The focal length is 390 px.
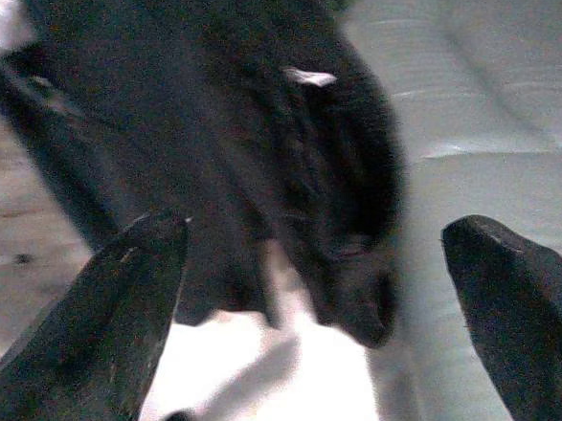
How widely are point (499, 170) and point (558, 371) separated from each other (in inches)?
19.47

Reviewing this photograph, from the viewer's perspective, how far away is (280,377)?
746 millimetres

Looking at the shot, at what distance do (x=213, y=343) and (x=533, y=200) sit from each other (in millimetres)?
635

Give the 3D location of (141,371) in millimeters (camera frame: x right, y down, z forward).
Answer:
(-26, 30, 73)

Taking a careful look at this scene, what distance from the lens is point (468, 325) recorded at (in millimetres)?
90

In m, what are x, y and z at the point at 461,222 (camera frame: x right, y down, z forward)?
(0.045, 0.003, 0.095)

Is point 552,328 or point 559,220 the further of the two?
point 559,220

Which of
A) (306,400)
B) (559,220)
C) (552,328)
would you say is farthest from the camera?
(306,400)

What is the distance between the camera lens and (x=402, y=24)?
748 mm

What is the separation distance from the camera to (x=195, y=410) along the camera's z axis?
2.374 ft

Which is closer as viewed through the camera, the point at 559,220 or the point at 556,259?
the point at 556,259

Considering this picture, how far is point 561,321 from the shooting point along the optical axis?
61 mm

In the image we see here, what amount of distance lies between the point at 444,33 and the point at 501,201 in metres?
0.448

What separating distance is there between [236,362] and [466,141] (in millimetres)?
583

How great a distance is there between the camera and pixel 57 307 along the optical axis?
0.064 m

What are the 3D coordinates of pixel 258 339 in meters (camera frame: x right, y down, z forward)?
(-0.045, 0.266, 0.804)

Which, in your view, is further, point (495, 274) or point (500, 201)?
point (500, 201)

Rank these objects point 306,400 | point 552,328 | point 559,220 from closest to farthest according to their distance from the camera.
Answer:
1. point 552,328
2. point 559,220
3. point 306,400

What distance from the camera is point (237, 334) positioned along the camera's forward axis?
2.678 feet

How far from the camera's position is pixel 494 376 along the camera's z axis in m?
0.079

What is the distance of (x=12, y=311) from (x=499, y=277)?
110.7 cm

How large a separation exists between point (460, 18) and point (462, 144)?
0.394 meters

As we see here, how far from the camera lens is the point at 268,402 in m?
0.719
